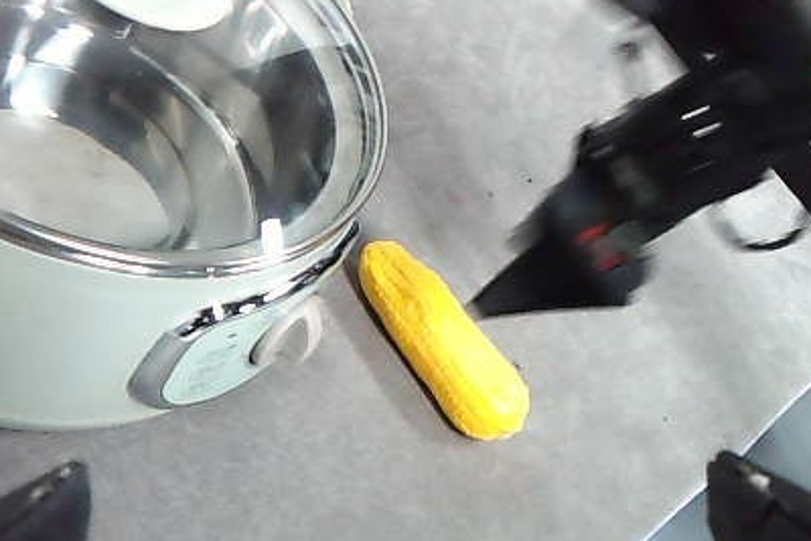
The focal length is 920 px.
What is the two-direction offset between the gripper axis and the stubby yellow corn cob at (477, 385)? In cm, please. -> 4.2 centimetres right; 14.8 centimetres down
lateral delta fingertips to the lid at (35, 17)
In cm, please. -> 16.8 centimetres left
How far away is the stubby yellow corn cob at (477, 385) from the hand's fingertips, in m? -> Roughly 0.372 metres
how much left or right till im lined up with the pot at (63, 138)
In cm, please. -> 16.9 centimetres left
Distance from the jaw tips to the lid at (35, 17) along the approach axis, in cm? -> Roughly 32.9 centimetres
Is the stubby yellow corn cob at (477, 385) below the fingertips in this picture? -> No
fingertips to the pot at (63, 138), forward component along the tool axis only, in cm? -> Roughly 34.9 centimetres
